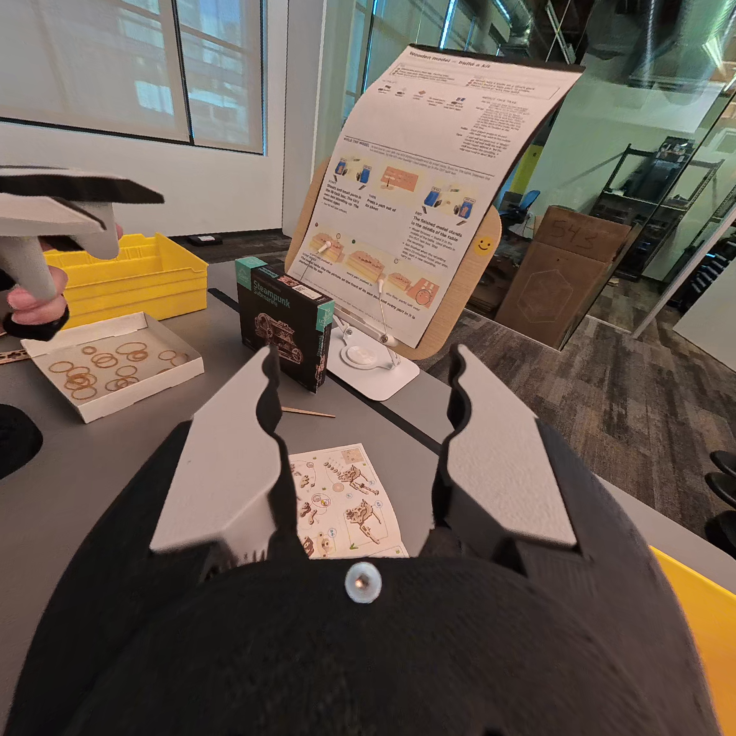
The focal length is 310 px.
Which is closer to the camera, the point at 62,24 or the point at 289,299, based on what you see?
the point at 289,299

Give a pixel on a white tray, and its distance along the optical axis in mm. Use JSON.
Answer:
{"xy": [115, 374], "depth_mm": 484}

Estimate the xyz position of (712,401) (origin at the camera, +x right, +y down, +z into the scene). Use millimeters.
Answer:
(2633, 257, 2363)

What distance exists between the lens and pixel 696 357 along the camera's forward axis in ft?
9.989

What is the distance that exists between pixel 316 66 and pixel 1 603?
3.669 metres

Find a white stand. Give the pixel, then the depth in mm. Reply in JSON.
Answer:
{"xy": [374, 366], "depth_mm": 632}

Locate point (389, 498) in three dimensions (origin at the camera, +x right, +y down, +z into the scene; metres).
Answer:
(0.029, 0.174, 0.414)

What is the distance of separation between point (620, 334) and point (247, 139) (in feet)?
13.538

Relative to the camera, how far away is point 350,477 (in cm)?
42.0

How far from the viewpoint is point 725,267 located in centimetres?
317.0

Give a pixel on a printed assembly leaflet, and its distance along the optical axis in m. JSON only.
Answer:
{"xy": [346, 501], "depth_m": 0.388}

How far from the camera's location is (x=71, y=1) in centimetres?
181.5

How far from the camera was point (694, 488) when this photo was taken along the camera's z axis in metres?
1.567

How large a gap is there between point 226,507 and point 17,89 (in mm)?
3151

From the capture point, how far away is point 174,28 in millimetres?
2204

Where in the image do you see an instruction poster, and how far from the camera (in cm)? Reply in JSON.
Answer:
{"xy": [418, 199], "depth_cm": 43.8}

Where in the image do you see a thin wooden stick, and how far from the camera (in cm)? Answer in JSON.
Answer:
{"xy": [308, 412], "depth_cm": 50.2}

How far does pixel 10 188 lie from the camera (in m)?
0.197

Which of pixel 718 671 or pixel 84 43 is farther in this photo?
pixel 84 43

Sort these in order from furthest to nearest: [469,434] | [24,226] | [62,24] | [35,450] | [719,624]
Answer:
[62,24] > [35,450] > [719,624] > [24,226] > [469,434]

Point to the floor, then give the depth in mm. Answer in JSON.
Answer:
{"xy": [597, 398], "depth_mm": 2072}

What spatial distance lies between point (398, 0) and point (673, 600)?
211.45 inches

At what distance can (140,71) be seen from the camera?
2.171 m
